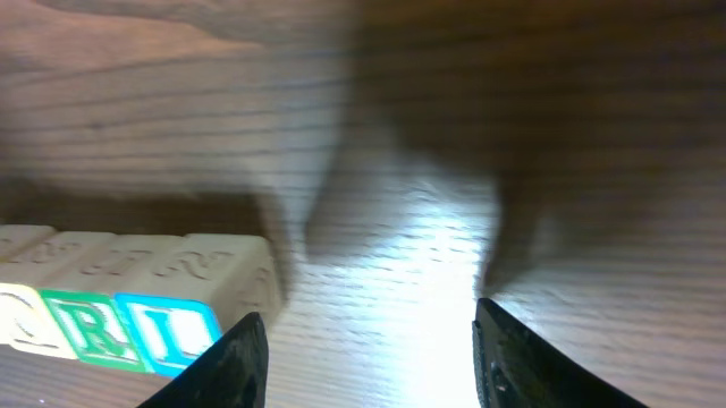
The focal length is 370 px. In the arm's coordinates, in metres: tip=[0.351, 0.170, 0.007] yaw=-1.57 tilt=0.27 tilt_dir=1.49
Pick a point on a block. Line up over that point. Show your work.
Block: pixel (84, 312)
Where the gripper would land: (375, 295)
Error right in the picture ≈ -0.075 m
Error up in the picture ≈ 0.002 m
Picture right, in the arm's axes = (cos(yaw), sin(yaw)) = (cos(-1.57), sin(-1.57)) = (0.001, -1.000)
Picture up, in the arm's axes = (-sin(yaw), cos(yaw)) = (1.000, 0.001)
Move = error right × picture right + error up × picture up = -0.075 × (0.001, -1.000) + 0.002 × (1.000, 0.001) = (0.002, 0.075) m
New position = tip + move = (0.351, 0.170) + (0.002, 0.075) = (0.353, 0.245) m
Distance to move = √(0.002² + 0.075²) = 0.075 m
Lined up before moving (within 0.02 m)? 0.075 ≥ 0.02, so no
